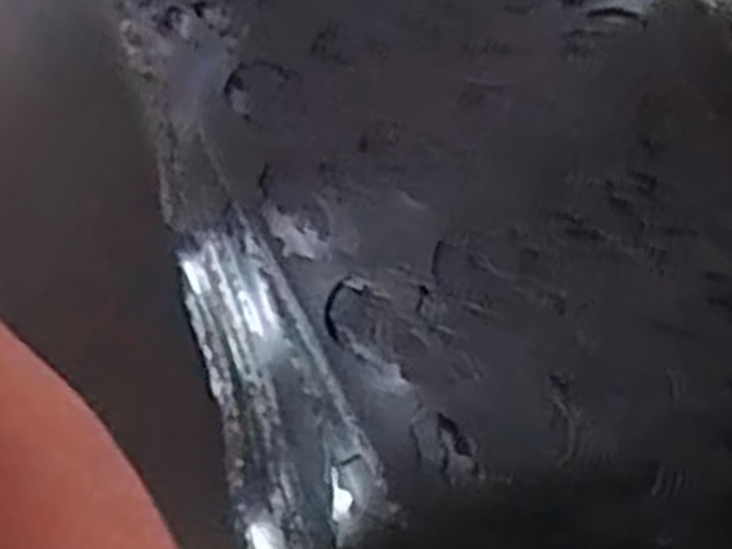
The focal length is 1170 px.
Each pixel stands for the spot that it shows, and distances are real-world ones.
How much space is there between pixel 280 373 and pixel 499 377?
21.6cm

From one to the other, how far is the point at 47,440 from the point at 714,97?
1004 millimetres

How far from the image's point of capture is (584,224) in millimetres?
1180

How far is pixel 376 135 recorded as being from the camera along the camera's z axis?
1256 millimetres

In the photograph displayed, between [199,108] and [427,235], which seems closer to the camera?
[427,235]

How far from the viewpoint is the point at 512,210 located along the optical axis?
118.9cm

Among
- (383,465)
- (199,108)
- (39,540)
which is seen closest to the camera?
(39,540)

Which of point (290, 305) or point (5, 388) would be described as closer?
point (5, 388)

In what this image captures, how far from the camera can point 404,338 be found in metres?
1.141

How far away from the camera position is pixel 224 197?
1259mm

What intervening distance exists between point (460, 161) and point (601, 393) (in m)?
0.289

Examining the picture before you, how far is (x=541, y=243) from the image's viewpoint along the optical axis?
3.843 ft

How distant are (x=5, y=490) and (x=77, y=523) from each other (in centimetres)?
2.2

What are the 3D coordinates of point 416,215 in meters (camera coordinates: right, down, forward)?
(0.053, -0.061, 1.200)

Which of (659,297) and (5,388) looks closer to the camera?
(5,388)

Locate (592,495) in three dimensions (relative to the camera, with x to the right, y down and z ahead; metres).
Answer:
(0.206, 0.199, 1.066)

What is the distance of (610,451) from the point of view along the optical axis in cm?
106.8

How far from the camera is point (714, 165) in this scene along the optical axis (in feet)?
3.917

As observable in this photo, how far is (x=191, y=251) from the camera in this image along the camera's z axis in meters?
1.223

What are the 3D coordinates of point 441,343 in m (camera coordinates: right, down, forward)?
(0.074, 0.065, 1.126)

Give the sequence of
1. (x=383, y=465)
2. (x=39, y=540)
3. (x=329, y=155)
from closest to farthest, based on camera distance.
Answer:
(x=39, y=540), (x=383, y=465), (x=329, y=155)

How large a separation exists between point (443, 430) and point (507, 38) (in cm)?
46.0

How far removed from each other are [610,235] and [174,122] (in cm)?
54.9
